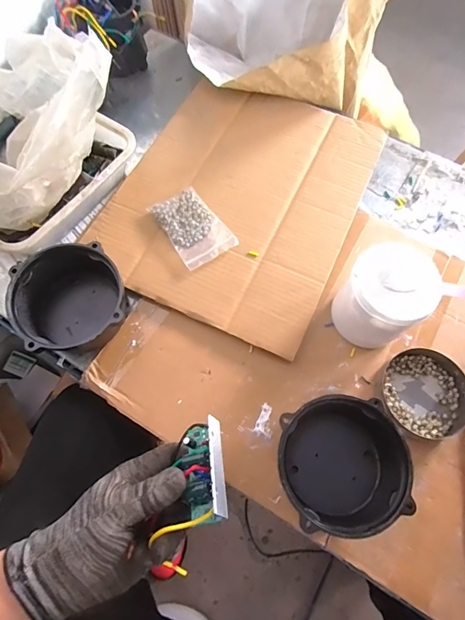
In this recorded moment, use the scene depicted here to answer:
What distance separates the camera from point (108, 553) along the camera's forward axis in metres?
0.29

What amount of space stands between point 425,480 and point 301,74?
0.60 metres

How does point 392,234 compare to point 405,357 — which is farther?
point 392,234

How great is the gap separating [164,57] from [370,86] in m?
0.51

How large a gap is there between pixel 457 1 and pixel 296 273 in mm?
2165

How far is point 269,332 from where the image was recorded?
1.583ft

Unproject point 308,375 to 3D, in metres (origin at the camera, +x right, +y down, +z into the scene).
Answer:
(0.096, 0.083, 0.478)

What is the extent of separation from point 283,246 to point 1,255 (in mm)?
396

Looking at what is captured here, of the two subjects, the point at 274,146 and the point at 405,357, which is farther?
the point at 274,146

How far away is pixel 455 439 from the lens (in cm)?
44.9

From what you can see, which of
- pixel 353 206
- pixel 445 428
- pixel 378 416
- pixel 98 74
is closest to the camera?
pixel 98 74

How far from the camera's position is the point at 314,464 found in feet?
1.39

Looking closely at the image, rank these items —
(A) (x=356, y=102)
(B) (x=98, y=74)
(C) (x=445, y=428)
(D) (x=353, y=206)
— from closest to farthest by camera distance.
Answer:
1. (B) (x=98, y=74)
2. (C) (x=445, y=428)
3. (D) (x=353, y=206)
4. (A) (x=356, y=102)

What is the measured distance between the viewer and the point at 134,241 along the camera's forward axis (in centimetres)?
53.1

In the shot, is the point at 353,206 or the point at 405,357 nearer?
the point at 405,357

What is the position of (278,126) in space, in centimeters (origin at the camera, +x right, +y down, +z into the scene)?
(7.6, -30.0, 62.2)

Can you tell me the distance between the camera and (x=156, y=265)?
51.6 cm

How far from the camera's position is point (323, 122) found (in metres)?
0.62

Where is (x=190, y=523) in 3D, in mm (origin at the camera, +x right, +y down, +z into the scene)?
(-33, 167, 297)

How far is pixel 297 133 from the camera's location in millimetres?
615

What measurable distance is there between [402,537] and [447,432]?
12.8 cm

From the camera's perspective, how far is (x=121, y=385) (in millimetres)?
466

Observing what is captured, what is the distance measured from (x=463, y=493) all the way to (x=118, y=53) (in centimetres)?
81.1
